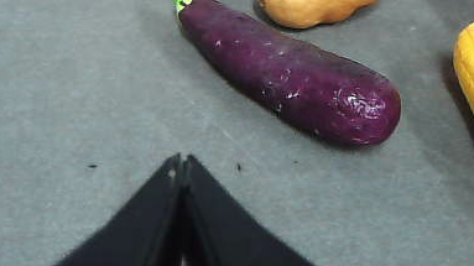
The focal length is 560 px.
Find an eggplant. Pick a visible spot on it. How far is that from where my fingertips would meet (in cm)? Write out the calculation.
Where the fingertips would meet: at (180, 173), depth ≈ 13.3 cm
Eggplant: at (318, 90), depth ≈ 26.9 cm
Forward = object depth − fingertip depth = 26.9 − 13.3 = 13.6 cm
Right of the fingertips ≈ 6.6 cm
Down from the fingertips ≈ -1.2 cm
Total distance = √(forward² + right² + down²) = √(13.6² + 6.6² + (-1.2)²) = 15.2 cm
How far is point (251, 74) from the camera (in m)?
0.30
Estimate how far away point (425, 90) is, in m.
0.32
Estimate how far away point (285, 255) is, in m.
0.09
